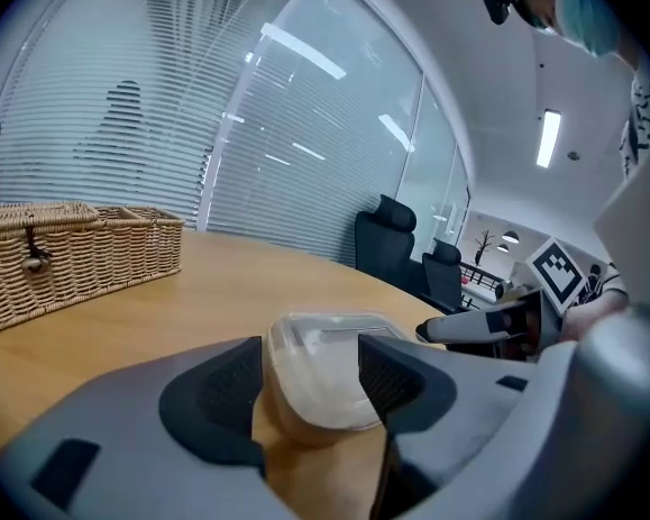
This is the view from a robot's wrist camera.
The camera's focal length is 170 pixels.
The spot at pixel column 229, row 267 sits 34 cm from the camera.
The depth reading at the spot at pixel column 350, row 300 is 39 cm.
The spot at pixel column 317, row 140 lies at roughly 66 cm from the camera.
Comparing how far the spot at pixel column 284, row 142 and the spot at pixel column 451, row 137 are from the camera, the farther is the spot at pixel column 451, row 137.
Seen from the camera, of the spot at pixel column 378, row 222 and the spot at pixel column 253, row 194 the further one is the spot at pixel column 378, row 222.
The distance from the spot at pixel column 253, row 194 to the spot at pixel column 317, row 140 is 38 cm.
